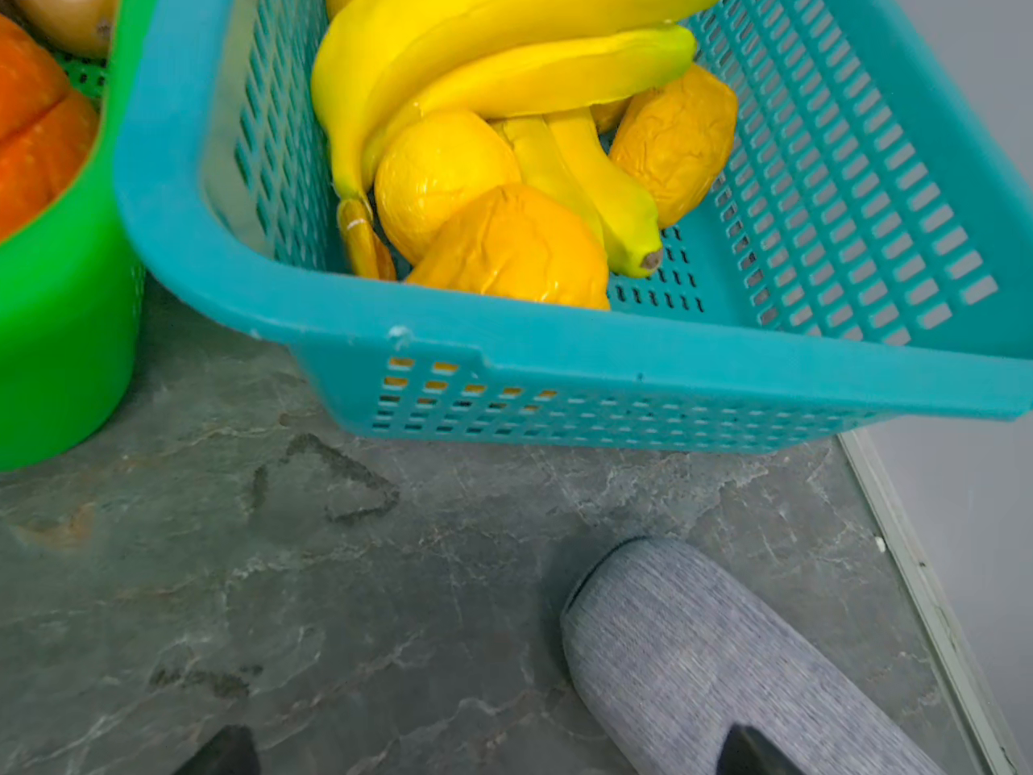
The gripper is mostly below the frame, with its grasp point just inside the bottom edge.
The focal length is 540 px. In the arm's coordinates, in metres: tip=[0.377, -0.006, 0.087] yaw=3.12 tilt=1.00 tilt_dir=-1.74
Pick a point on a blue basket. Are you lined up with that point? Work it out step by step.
Blue basket: at (873, 285)
Spot straight below the gripper: (422, 764)
Offset right in the image ≈ 0.166 m
Offset up in the image ≈ 0.156 m
Image right, in the arm's axes = (cos(yaw), sin(yaw)) = (cos(3.12), sin(3.12)) = (-1.000, 0.022)
Image up, in the arm's axes = (-sin(yaw), cos(yaw)) = (-0.022, -1.000)
Move = offset right * image right + offset up * image up = 0.166 * (-1.000, 0.022) + 0.156 * (-0.022, -1.000) = (-0.169, -0.152) m
Goal = tip + move = (0.377, -0.006) + (-0.169, -0.152) = (0.208, -0.158) m
Distance to move = sqrt((-0.169)^2 + (-0.152)^2) = 0.227 m
Lined up (within 0.02 m)? 0.227 >= 0.02, so no
